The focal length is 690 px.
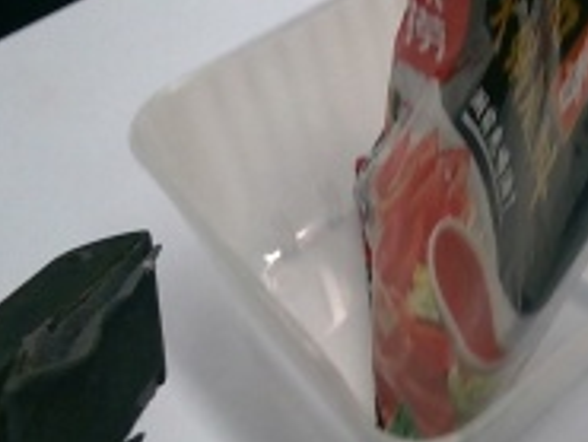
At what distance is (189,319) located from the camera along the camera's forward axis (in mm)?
291

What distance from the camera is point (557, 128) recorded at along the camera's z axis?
0.12 meters

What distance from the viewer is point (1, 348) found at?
2.77 inches

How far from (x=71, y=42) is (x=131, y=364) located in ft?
1.37

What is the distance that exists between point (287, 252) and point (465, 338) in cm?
14.1

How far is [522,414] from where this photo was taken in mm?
200

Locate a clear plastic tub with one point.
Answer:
[249,163]

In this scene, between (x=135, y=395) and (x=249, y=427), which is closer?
(x=135, y=395)

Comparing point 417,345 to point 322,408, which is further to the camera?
point 322,408

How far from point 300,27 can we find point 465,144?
10.0cm

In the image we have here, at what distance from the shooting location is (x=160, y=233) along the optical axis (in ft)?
1.08

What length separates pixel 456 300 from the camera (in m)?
0.17

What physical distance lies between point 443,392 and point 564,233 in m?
0.07

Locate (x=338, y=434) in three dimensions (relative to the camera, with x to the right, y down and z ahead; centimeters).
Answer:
(1.6, 7.5, 24.2)

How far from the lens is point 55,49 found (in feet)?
1.51

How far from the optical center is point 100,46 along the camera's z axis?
0.46m

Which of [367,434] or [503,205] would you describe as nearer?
[503,205]

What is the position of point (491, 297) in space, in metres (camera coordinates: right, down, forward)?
(0.045, 0.017, 0.153)
